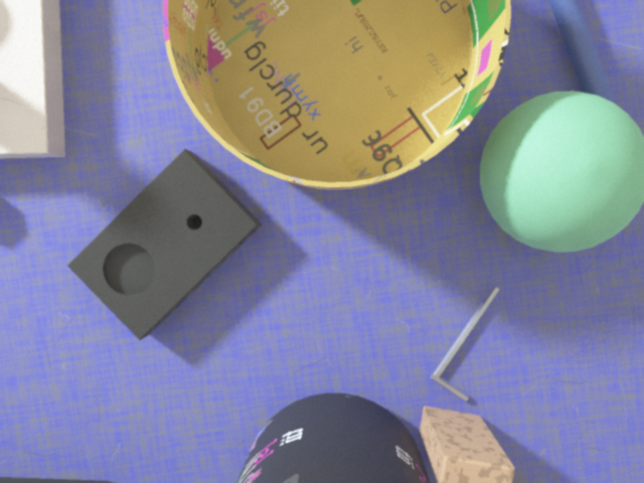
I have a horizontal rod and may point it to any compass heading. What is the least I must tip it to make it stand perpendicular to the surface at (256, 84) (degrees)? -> 90 degrees.
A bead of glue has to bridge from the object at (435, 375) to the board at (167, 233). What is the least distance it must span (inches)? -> 3.6 in.
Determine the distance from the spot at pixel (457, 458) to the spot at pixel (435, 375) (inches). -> 2.1 in.
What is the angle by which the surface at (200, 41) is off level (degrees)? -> 87 degrees.
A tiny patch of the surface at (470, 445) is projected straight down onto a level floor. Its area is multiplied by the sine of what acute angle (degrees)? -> 0 degrees.
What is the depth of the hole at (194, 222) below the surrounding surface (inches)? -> 0.4 in.
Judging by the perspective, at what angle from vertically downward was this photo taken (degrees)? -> 3 degrees.
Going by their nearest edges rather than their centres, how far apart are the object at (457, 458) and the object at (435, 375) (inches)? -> 0.2 in.
